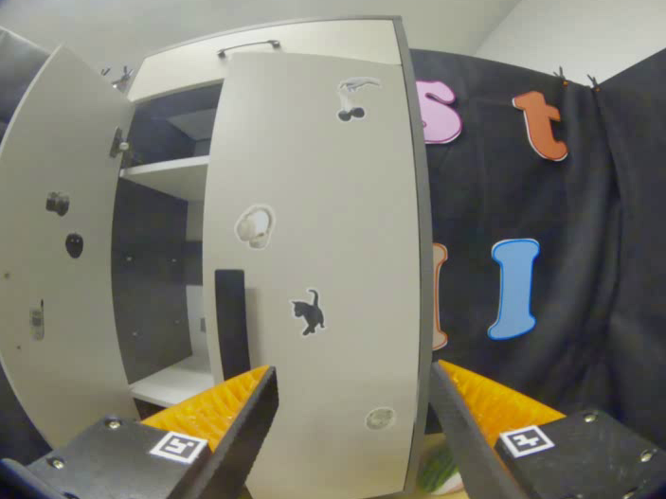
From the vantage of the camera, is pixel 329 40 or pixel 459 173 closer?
pixel 329 40

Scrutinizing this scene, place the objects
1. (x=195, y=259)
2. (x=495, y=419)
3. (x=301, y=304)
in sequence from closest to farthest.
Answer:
(x=495, y=419) → (x=301, y=304) → (x=195, y=259)

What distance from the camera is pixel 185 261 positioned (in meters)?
0.695

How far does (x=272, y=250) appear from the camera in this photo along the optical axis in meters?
0.360

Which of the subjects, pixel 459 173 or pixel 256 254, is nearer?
pixel 256 254

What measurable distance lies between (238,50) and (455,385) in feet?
2.062

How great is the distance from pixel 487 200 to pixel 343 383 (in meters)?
0.670

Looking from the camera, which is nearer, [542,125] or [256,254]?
[256,254]

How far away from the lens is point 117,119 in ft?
1.346

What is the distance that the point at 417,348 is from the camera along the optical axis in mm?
356

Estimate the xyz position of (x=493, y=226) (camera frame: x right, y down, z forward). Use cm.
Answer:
(43.8, -6.9, 75.0)

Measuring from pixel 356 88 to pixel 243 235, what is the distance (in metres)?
0.284

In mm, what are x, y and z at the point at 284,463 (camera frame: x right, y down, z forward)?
(-78, 366, 347)

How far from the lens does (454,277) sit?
0.753m

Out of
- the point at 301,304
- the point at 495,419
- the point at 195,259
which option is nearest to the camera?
the point at 495,419

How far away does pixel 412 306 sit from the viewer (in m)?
0.359

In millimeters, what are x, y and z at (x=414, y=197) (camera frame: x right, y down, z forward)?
(102, -75, 369)

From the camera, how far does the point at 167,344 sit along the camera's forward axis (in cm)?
59.8

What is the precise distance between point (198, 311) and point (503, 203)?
2.881ft

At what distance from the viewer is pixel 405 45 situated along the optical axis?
403 millimetres

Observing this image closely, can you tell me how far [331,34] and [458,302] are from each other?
76.9cm

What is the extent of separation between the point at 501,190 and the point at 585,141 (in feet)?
1.508

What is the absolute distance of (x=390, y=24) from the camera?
0.416 metres
